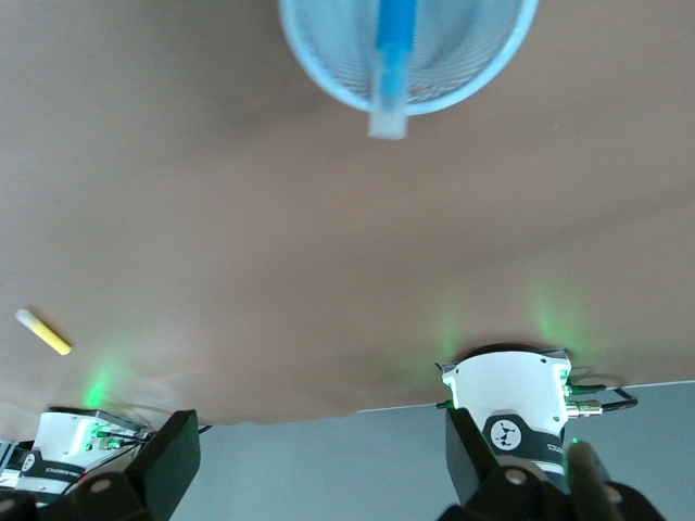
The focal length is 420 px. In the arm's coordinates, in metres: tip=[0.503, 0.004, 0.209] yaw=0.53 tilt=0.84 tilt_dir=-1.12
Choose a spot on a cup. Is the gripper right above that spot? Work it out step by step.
Cup: pixel (326, 67)
Going straight down, the gripper lands at: (357, 97)
Error right in the image ≈ -0.008 m
Error up in the image ≈ 0.072 m
Image right, in the arm's axes = (cos(yaw), sin(yaw)) = (cos(0.53), sin(0.53)) = (0.863, 0.506)
Image up, in the arm's axes = (-sin(yaw), cos(yaw)) = (-0.506, 0.863)
Move = error right * image right + error up * image up = -0.008 * (0.863, 0.506) + 0.072 * (-0.506, 0.863) = (-0.043, 0.058) m
Goal = tip + move = (0.503, 0.004) + (-0.043, 0.058) = (0.460, 0.062) m
Length of the move = sqrt((-0.043)^2 + 0.058^2) = 0.072 m
Lined up (within 0.02 m)? 0.072 >= 0.02, so no
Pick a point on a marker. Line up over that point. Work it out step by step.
Marker: pixel (393, 59)
Going straight down, the gripper lands at: (357, 97)
Error right in the image ≈ 0.020 m
Error up in the image ≈ 0.075 m
Image right, in the arm's axes = (cos(yaw), sin(yaw)) = (cos(0.53), sin(0.53)) = (0.863, 0.506)
Image up, in the arm's axes = (-sin(yaw), cos(yaw)) = (-0.506, 0.863)
Move = error right * image right + error up * image up = 0.020 * (0.863, 0.506) + 0.075 * (-0.506, 0.863) = (-0.021, 0.075) m
Goal = tip + move = (0.503, 0.004) + (-0.021, 0.075) = (0.482, 0.079) m
Length of the move = sqrt((-0.021)^2 + 0.075^2) = 0.078 m
Already lined up (within 0.02 m)? 0.078 >= 0.02, so no
